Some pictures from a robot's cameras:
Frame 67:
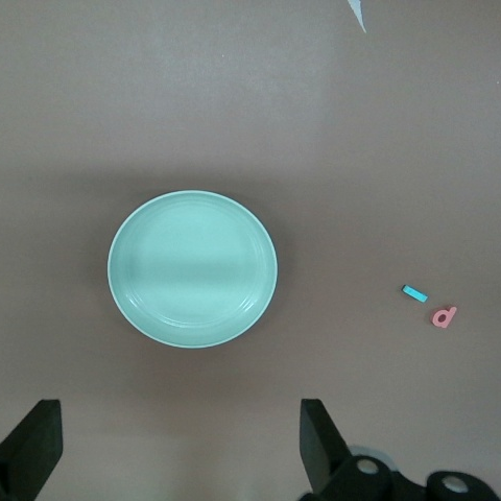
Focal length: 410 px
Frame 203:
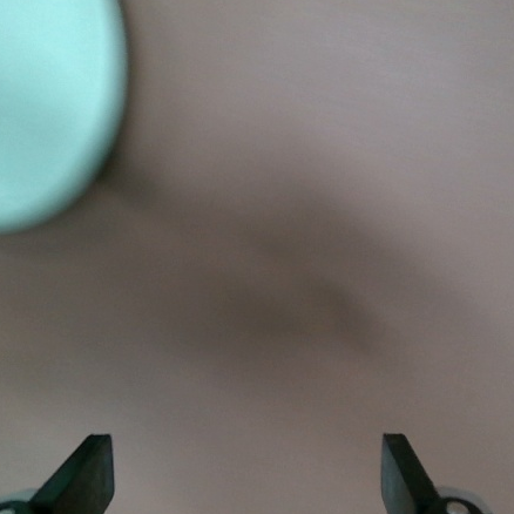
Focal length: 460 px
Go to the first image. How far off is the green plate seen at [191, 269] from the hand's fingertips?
33.8 cm

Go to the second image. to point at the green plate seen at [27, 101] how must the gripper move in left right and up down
13.4 cm left, 15.1 cm up

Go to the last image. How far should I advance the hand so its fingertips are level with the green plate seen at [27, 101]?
10.9 cm

